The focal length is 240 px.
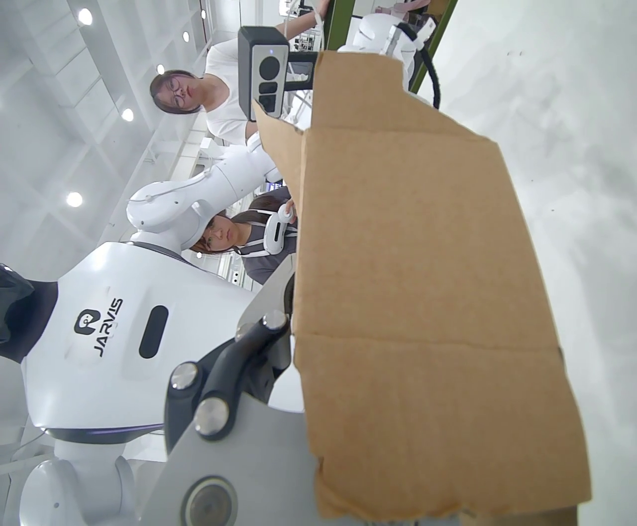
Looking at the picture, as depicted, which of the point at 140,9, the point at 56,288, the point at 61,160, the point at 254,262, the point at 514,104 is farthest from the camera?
the point at 140,9

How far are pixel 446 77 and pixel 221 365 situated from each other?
0.552m

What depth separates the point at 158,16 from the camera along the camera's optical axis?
432.1 centimetres

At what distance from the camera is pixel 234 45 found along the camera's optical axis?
92.3cm

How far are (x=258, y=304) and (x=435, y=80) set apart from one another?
0.937 ft

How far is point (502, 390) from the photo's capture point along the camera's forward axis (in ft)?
0.171

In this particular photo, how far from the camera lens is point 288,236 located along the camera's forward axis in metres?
0.953

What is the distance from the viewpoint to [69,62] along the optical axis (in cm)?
312.2

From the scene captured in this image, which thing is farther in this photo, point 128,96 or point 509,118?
point 128,96

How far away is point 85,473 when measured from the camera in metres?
0.278

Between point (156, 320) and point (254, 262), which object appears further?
point (254, 262)

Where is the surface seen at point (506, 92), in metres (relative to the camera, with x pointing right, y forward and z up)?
(0.252, 0.277, 0.207)

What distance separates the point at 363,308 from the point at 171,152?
6.676 meters

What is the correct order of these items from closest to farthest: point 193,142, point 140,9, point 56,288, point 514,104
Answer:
1. point 514,104
2. point 56,288
3. point 140,9
4. point 193,142

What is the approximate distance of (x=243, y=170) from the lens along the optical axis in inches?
19.48

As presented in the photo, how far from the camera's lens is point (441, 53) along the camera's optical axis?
41.0 cm

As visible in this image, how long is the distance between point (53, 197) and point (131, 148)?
1867 millimetres

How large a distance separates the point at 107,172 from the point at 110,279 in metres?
5.387

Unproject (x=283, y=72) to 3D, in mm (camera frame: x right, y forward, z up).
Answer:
(-23, 193, 153)

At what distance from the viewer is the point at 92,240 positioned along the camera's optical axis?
3978 millimetres

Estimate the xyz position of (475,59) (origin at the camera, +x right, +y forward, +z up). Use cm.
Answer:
(24.9, 32.7, 29.6)

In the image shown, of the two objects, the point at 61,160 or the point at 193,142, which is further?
the point at 193,142

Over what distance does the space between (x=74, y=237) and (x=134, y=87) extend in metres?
3.075
